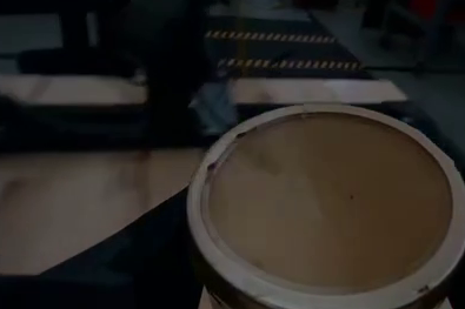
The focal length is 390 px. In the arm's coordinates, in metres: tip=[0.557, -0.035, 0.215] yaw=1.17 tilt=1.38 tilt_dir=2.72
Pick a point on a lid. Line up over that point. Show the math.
Lid: pixel (332, 200)
Where the gripper would land: (325, 196)
Gap right in the picture ≈ -0.001 m
Gap up in the picture ≈ -0.011 m
Picture right, in the arm's axes = (cos(yaw), sin(yaw)) = (cos(1.17), sin(1.17)) = (0.390, 0.921)
Picture up, in the arm's axes = (-sin(yaw), cos(yaw)) = (-0.921, 0.390)
Move = gap right * picture right + gap up * picture up = -0.001 * (0.390, 0.921) + (-0.011) * (-0.921, 0.390) = (0.010, -0.005) m
Target = tip + move = (0.557, -0.035) + (0.010, -0.005) = (0.567, -0.040) m
Distance to move = sqrt(0.010^2 + (-0.005)^2) = 0.011 m
Lined up already (within 0.02 m)? 0.011 < 0.02, so yes
